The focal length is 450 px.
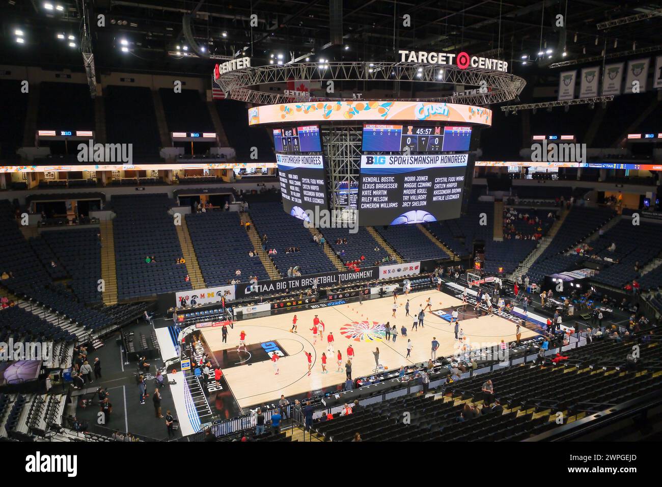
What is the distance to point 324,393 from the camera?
60.2ft

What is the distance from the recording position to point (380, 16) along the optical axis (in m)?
25.4

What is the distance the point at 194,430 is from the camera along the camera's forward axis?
15773mm

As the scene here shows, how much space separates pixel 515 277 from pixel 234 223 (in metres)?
22.3

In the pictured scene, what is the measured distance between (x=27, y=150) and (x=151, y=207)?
9.35 metres

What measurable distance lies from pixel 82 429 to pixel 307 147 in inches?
482

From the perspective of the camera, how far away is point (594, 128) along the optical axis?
40406mm

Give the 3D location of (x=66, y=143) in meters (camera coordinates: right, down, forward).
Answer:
(-20.99, -7.95, 35.78)

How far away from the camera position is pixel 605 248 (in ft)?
110

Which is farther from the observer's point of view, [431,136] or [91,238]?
[91,238]

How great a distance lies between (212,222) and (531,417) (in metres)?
28.3

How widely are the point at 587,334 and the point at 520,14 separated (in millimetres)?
16493

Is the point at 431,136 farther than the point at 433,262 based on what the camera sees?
No

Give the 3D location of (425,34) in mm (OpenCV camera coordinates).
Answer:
(6076, -13340, 28797)

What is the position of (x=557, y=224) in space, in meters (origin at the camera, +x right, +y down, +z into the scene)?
(19.47, -1.64, 38.72)

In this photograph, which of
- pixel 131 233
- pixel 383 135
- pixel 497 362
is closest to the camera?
pixel 383 135

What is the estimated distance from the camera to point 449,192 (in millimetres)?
17250

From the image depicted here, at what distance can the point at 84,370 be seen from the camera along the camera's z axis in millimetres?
18656

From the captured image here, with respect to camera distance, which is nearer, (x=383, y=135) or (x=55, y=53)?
(x=383, y=135)

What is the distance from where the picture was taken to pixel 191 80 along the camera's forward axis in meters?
44.0

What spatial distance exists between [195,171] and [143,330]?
20.0m

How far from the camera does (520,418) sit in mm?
12359
